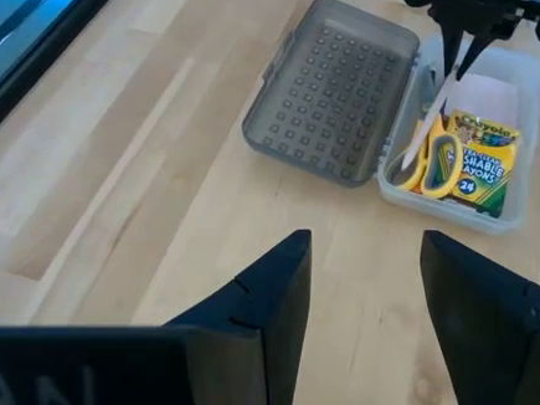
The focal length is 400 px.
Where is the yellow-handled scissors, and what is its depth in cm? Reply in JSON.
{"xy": [428, 177], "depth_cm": 36.6}
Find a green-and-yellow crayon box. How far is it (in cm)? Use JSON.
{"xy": [489, 138], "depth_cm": 38.7}
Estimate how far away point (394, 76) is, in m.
0.463
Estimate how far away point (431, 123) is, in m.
0.396
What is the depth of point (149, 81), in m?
0.462
